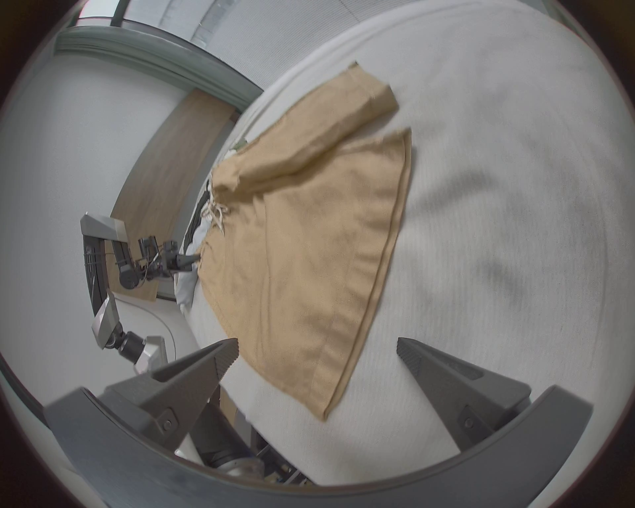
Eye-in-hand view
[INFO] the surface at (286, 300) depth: 15 centimeters
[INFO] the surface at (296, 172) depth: 20 centimeters
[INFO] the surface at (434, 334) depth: 7 centimeters
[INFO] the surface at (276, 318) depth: 15 centimeters
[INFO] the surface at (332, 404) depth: 10 centimeters
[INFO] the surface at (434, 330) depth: 8 centimeters
